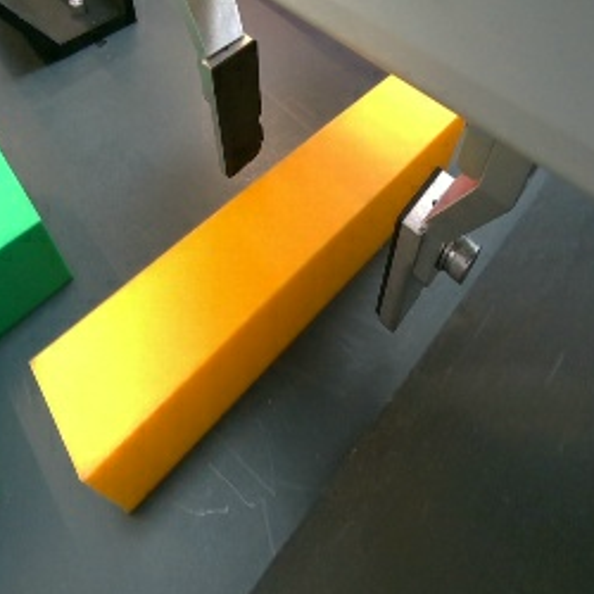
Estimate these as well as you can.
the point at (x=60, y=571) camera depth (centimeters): 12.2
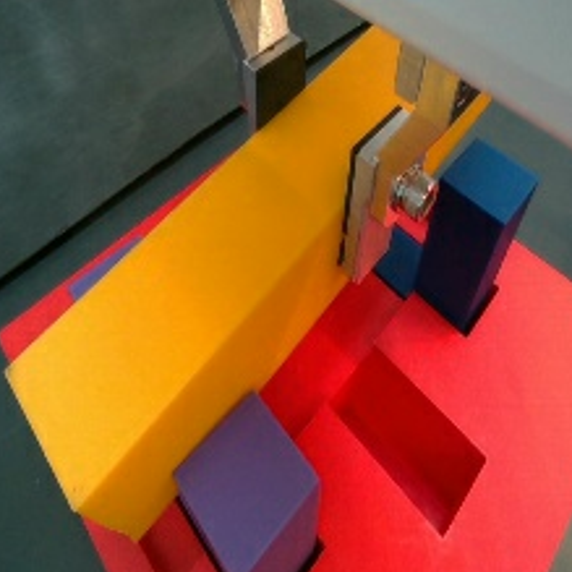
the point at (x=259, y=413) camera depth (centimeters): 12.2
